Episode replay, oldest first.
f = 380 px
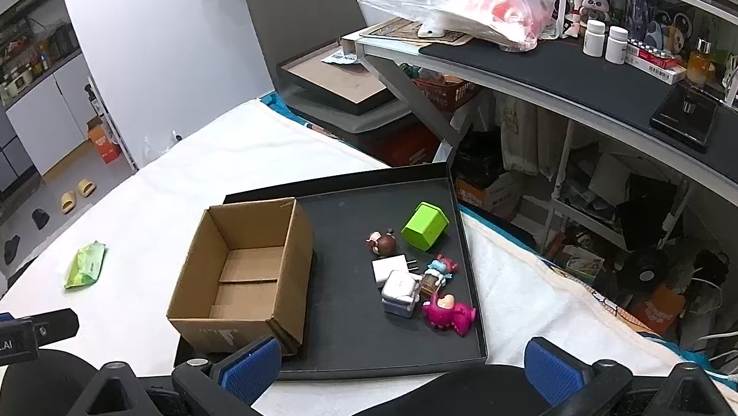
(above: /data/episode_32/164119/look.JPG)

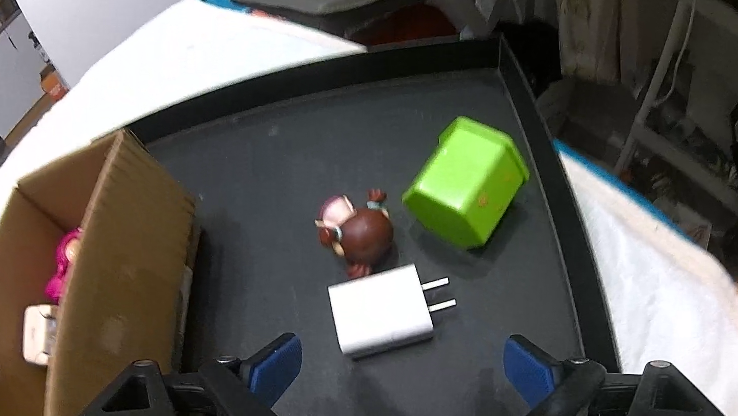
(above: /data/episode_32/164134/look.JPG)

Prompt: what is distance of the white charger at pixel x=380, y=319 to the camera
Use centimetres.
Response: 17.1 centimeters

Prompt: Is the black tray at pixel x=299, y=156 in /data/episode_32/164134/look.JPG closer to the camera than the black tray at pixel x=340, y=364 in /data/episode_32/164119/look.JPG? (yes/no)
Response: Yes

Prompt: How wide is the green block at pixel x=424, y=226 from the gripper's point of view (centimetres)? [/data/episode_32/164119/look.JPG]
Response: 4.9 centimeters

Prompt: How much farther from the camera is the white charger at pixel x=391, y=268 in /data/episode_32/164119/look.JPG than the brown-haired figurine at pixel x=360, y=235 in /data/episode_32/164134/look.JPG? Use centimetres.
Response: 30.4 centimeters

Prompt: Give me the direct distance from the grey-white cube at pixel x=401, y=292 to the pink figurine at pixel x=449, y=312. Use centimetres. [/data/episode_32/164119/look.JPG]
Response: 6.1 centimeters

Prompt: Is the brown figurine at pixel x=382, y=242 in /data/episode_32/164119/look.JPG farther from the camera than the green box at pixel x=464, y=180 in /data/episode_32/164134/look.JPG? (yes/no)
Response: Yes

